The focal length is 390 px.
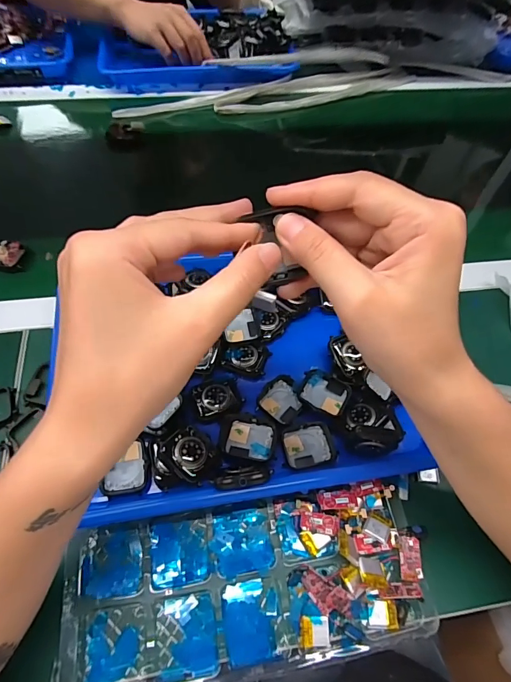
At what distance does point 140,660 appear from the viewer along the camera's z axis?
0.875 feet

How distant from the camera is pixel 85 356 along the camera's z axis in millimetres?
148

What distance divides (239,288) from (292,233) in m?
0.04

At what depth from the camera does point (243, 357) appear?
0.36 meters

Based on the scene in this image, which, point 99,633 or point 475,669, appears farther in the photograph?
point 475,669

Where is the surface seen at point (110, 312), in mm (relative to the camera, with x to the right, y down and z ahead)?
(-54, -11, 148)

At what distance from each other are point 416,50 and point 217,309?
0.79m

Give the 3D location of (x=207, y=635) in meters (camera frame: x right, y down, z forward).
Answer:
(-0.034, 0.209, 0.276)

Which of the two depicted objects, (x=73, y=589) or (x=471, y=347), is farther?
(x=471, y=347)

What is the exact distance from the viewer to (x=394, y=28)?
683 millimetres

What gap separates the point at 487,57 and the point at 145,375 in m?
0.91

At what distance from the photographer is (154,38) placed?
0.62 m

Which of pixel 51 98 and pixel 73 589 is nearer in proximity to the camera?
pixel 73 589

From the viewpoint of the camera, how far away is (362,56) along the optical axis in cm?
67.8

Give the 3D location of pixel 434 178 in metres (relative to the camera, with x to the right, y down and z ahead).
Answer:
(0.670, -0.604, 1.483)

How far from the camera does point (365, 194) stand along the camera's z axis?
0.18m

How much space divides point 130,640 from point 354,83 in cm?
80.7

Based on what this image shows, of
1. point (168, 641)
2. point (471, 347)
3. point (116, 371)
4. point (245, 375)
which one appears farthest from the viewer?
point (471, 347)

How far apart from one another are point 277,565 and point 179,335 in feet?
0.74

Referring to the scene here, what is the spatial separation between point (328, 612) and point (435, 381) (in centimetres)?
20.8

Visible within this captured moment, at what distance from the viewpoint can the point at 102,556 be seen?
0.982 ft

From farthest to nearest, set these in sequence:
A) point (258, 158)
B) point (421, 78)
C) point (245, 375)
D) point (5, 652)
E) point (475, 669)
1. point (258, 158)
2. point (421, 78)
3. point (475, 669)
4. point (245, 375)
5. point (5, 652)

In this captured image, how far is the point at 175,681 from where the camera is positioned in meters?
0.26
